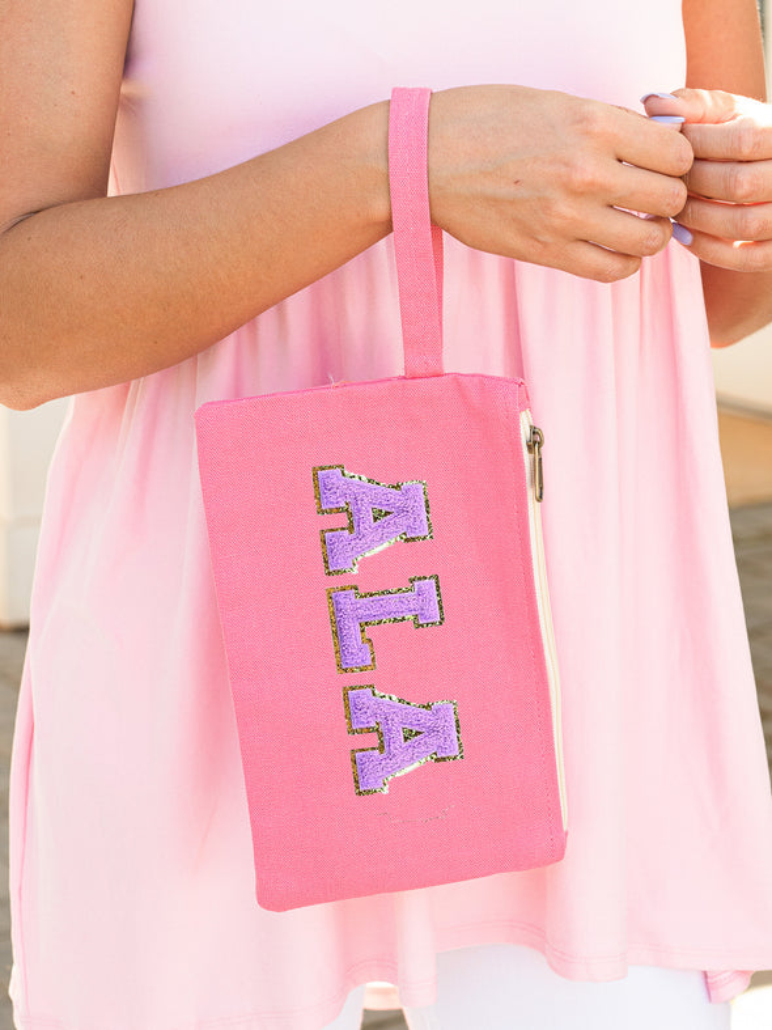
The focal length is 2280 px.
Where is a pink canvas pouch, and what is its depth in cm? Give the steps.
Location: (386, 606)
Endpoints: (393, 96), (393, 887)
Size in the image = 887 - 96 = 791 px
Physical size ≈ 37.2 cm
Depth = focal length * physical size / size in the image = 2280 * 37.2 / 791 = 107.2 cm
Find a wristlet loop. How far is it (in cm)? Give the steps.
Location: (415, 234)
Endpoints: (404, 90), (423, 376)
Size in the image = sqrt((423 - 404)^2 + (376 - 90)^2) = 287 px
Physical size ≈ 13.0 cm
Depth = focal length * physical size / size in the image = 2280 * 13.0 / 287 = 103.3 cm
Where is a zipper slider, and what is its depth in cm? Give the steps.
Location: (537, 461)
Endpoints: (535, 426), (539, 501)
Size in the image = sqrt((539 - 535)^2 + (501 - 426)^2) = 75 px
Physical size ≈ 3.5 cm
Depth = focal length * physical size / size in the image = 2280 * 3.5 / 75 = 106.4 cm
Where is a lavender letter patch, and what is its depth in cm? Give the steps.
Location: (398, 736)
Endpoints: (350, 732), (459, 729)
Size in the image = sqrt((459 - 350)^2 + (732 - 729)^2) = 109 px
Physical size ≈ 5.2 cm
Depth = focal length * physical size / size in the image = 2280 * 5.2 / 109 = 108.8 cm
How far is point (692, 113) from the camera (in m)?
1.063
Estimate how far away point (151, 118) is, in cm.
112.7
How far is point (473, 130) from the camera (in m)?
1.033
